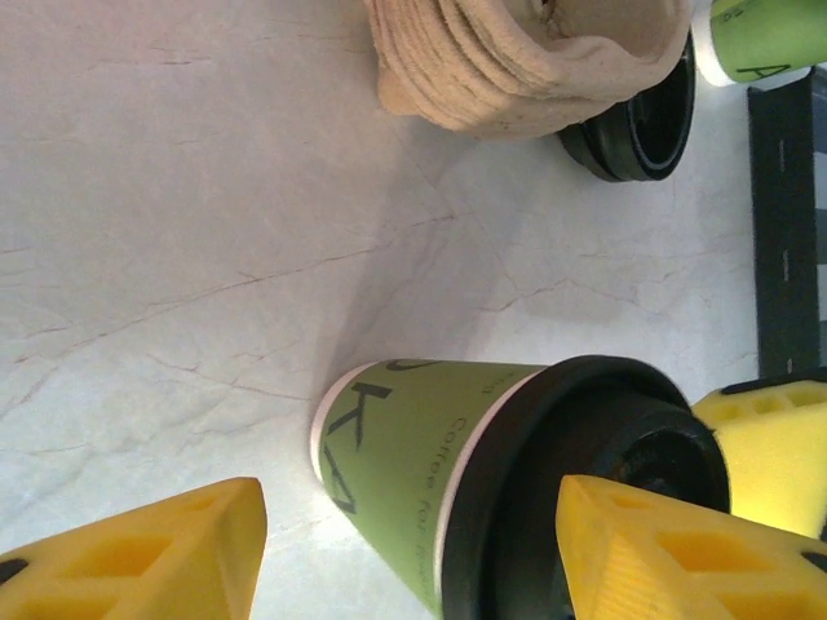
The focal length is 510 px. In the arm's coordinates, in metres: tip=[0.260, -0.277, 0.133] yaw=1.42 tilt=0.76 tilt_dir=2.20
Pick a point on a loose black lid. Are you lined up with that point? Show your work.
Loose black lid: pixel (646, 123)
Spot straight below the gripper: (238, 421)
Offset right in the image ≈ 0.206 m
Offset up in the image ≈ 0.146 m
Image right, in the arm's axes = (cos(yaw), sin(yaw)) = (cos(1.42), sin(1.42)) = (0.150, 0.989)
Image up, in the arm's axes = (-sin(yaw), cos(yaw)) = (-0.989, 0.150)
Move = offset right * image right + offset up * image up = 0.206 * (0.150, 0.989) + 0.146 * (-0.989, 0.150) = (-0.113, 0.226) m
Target = tip + move = (0.260, -0.277) + (-0.113, 0.226) = (0.147, -0.051) m
Length of the move = sqrt((-0.113)^2 + 0.226^2) = 0.253 m
Lined up (within 0.02 m)? 0.253 >= 0.02, so no
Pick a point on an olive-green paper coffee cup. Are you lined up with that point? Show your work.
Olive-green paper coffee cup: pixel (402, 466)
Spot straight below the gripper: (238, 421)
Offset right in the image ≈ 0.020 m
Offset up in the image ≈ -0.003 m
Image right, in the arm's axes = (cos(yaw), sin(yaw)) = (cos(1.42), sin(1.42)) = (0.150, 0.989)
Image up, in the arm's axes = (-sin(yaw), cos(yaw)) = (-0.989, 0.150)
Move = offset right * image right + offset up * image up = 0.020 * (0.150, 0.989) + (-0.003) * (-0.989, 0.150) = (0.006, 0.019) m
Target = tip + move = (0.260, -0.277) + (0.006, 0.019) = (0.266, -0.258) m
Length of the move = sqrt(0.006^2 + 0.019^2) = 0.01992 m
Lined up (within 0.02 m)? 0.01992 < 0.02, so yes
